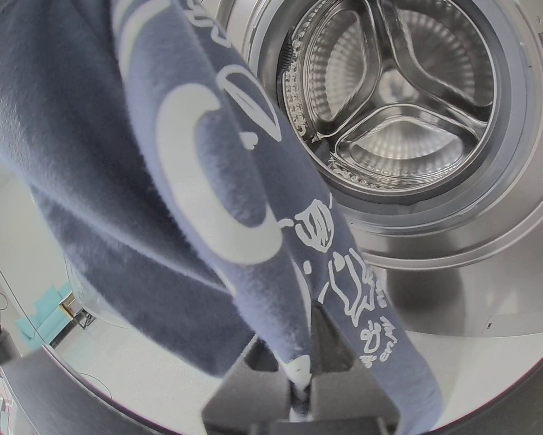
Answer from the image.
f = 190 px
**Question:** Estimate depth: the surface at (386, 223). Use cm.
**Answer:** 21.0 cm

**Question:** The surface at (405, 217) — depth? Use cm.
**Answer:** 18.9 cm

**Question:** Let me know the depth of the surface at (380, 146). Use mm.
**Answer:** 401 mm

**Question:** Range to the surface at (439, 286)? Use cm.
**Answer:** 19.7 cm

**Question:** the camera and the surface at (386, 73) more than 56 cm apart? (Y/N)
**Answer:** N

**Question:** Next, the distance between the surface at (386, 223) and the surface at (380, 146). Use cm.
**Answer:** 29.9 cm

